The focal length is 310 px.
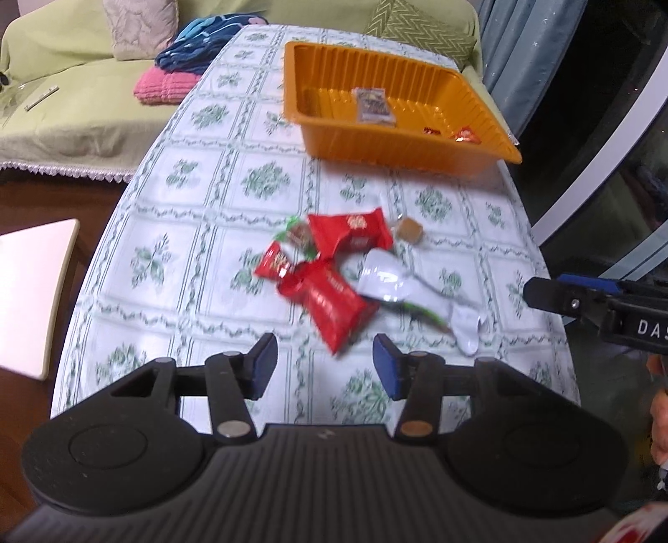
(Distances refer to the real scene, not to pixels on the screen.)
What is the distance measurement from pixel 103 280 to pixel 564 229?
1258mm

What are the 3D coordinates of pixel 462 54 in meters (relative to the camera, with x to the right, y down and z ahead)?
(0.548, -0.839, 0.948)

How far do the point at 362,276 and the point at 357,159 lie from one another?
0.142 m

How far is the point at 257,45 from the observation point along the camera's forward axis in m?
0.459

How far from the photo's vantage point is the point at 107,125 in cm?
84.7

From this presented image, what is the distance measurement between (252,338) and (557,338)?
315 millimetres

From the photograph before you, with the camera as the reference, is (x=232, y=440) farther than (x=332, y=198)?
No

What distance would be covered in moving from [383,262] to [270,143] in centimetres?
18.7

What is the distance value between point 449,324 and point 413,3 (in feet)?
4.257

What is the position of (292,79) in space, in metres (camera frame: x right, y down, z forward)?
(-0.035, -0.194, 0.286)

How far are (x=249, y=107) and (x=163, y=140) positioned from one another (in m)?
0.116

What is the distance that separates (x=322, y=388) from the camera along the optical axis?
0.205m

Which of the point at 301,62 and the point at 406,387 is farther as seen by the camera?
the point at 301,62

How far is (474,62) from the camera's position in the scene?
3.412ft

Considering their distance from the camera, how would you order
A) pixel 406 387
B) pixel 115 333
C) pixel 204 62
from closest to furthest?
1. pixel 406 387
2. pixel 115 333
3. pixel 204 62

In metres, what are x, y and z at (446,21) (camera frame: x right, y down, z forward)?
(0.503, -1.003, 0.923)

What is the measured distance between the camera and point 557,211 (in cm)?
88.5

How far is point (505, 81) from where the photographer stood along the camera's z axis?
35.06 inches

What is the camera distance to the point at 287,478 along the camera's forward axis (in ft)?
0.152

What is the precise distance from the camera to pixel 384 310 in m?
0.245

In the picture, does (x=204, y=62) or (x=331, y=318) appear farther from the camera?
(x=204, y=62)

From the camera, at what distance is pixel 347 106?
38.6 centimetres

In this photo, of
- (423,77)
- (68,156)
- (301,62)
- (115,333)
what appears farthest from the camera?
(68,156)
